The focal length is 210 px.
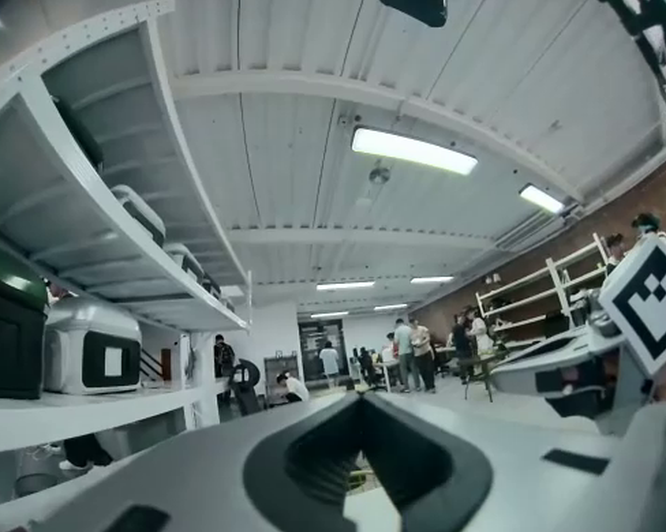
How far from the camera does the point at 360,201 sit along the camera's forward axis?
2.499 metres

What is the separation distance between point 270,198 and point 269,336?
3461 mm

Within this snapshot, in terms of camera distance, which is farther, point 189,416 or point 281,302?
point 281,302

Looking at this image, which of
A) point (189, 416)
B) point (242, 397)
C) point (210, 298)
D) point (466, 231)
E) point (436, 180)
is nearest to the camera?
point (242, 397)

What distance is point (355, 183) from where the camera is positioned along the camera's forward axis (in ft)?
7.395

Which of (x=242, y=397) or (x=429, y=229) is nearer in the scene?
(x=242, y=397)

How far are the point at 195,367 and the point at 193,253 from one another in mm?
1006

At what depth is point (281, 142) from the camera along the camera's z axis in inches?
67.83

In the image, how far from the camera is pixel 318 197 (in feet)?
7.903

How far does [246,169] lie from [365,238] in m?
1.796

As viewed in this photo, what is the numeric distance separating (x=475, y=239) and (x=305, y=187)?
333.3 centimetres

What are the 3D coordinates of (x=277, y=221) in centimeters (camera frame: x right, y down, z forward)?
(-72.9, -58.7, 272.1)

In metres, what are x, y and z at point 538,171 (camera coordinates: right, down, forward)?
(2.379, -1.247, 1.678)

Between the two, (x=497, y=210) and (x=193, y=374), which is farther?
(x=497, y=210)

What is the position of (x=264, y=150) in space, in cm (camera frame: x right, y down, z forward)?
(-64.0, -105.1, 177.7)

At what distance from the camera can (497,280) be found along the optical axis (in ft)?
12.036

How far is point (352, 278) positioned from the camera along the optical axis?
4601mm

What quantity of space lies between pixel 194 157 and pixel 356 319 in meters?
4.465

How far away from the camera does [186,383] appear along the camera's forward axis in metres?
1.415

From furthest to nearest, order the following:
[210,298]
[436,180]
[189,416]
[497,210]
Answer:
[497,210]
[436,180]
[189,416]
[210,298]

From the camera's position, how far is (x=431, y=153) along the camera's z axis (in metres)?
1.479

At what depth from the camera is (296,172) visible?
6.747 ft

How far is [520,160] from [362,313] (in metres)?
4.385
